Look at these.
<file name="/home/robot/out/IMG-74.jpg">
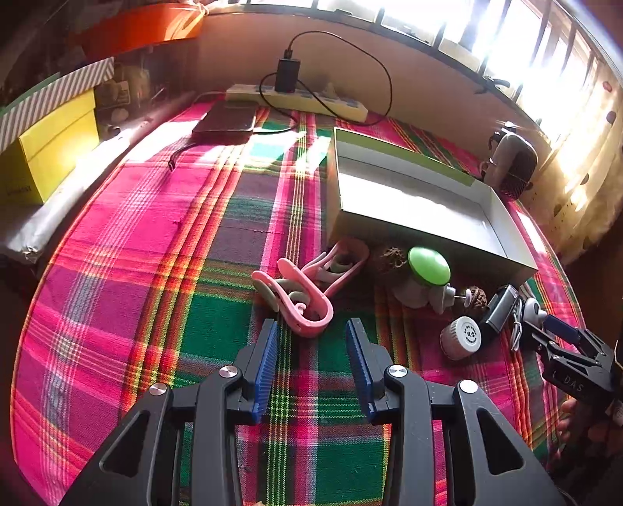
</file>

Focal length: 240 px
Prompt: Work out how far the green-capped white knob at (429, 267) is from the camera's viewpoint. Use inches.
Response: 6 inches.

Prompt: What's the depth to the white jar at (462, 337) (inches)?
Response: 5 inches.

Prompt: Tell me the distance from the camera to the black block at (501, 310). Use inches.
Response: 5 inches.

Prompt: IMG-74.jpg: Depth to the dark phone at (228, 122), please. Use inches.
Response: 10 inches.

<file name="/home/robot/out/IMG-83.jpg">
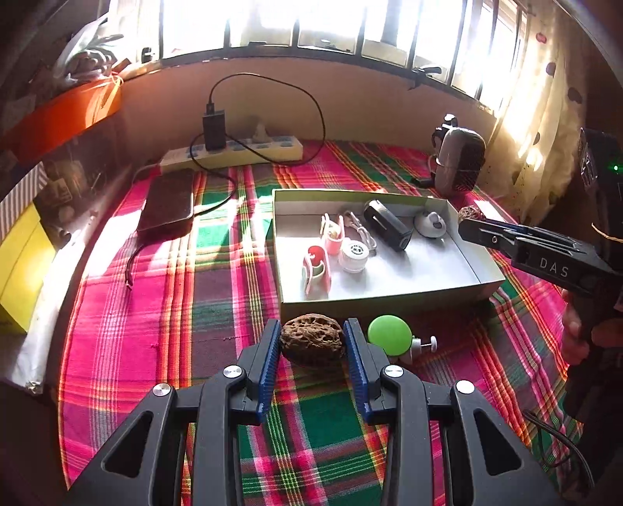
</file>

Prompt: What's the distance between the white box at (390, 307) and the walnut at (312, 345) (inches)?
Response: 4 inches.

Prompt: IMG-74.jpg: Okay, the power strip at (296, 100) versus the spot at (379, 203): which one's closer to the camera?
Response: The spot at (379, 203).

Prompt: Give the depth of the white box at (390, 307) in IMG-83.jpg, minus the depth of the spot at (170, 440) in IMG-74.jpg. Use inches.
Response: 5 inches.

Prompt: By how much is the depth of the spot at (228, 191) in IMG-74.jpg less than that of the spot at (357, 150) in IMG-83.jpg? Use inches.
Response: 11 inches.

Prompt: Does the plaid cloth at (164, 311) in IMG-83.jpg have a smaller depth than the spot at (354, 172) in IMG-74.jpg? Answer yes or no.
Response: Yes.

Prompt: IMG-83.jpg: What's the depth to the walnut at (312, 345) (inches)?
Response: 4 inches.

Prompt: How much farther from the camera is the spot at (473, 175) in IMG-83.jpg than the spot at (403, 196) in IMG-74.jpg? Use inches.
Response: 5 inches.

